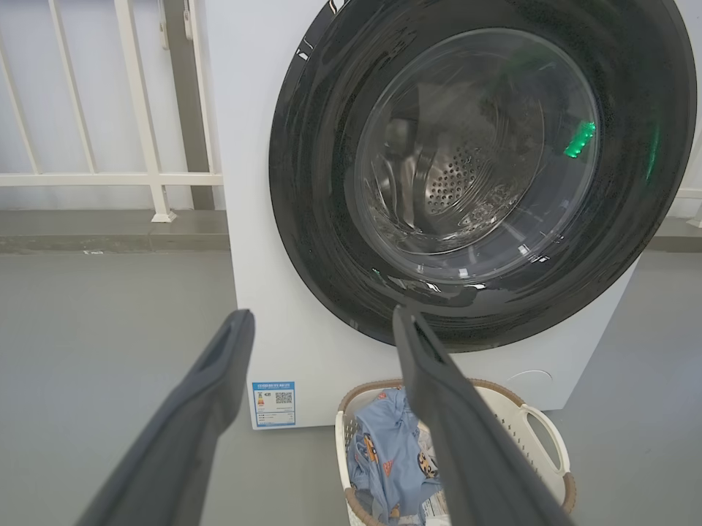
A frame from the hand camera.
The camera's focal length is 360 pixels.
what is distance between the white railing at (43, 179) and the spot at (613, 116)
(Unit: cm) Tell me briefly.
Best guess: 139.9 centimeters.

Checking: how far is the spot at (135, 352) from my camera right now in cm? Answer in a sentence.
The spot at (135, 352) sits about 74.2 centimeters away.

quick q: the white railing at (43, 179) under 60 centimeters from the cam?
no

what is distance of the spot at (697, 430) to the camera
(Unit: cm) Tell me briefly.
Depth: 68.5 centimeters.

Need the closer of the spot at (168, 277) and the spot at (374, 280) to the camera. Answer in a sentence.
The nearer one is the spot at (374, 280).

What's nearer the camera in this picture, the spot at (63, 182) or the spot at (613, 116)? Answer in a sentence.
I'd say the spot at (613, 116).

